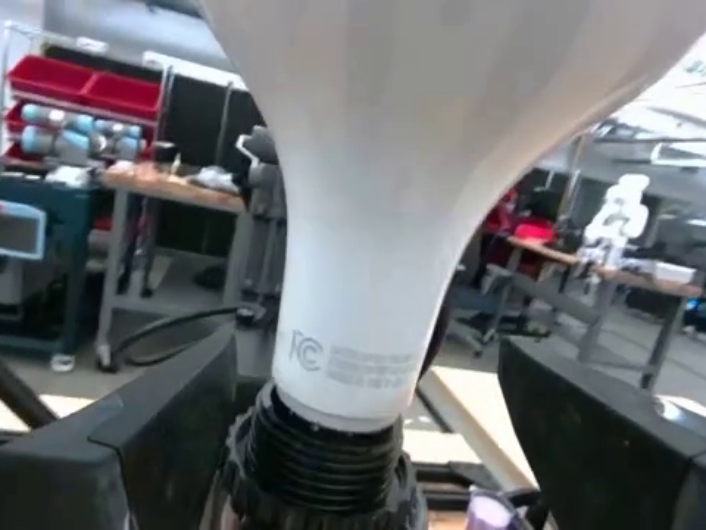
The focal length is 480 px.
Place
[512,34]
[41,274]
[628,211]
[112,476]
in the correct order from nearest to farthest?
[112,476] → [512,34] → [41,274] → [628,211]

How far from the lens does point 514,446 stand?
0.77 metres

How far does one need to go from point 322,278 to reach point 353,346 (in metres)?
0.02

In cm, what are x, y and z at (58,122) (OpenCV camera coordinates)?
(-121.8, -58.6, 187.9)

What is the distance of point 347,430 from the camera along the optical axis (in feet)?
0.34

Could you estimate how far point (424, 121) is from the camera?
3.26 inches

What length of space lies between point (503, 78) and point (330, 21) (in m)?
0.03

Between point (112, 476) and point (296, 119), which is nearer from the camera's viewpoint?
point (112, 476)

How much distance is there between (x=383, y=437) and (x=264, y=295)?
0.28 m

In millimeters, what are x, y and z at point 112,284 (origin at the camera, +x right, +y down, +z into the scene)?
(-1086, 90, 2074)

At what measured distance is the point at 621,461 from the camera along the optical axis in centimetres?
7.1

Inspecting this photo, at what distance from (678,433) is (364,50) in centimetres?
7.1

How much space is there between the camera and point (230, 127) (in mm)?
3423

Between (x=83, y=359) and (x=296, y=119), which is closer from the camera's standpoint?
(x=296, y=119)

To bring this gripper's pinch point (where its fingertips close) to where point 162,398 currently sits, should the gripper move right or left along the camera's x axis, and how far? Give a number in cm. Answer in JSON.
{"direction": "left", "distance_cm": 3.2}

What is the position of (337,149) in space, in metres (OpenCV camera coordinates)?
(-0.003, -0.021, 0.088)

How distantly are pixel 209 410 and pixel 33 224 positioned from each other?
2.12m

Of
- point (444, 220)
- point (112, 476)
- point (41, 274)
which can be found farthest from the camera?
point (41, 274)

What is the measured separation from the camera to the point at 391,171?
0.289 ft

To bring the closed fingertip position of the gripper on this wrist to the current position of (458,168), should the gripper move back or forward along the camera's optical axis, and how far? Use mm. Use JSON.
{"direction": "back", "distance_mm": 20}

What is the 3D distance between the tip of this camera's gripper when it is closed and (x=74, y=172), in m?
2.19

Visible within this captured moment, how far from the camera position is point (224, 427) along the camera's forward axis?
0.09m

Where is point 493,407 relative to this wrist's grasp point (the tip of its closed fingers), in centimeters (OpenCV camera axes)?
(25.8, 24.7, 79.5)

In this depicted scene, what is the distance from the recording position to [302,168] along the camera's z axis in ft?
0.30

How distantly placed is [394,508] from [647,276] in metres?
3.37

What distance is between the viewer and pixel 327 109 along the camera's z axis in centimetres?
8.4
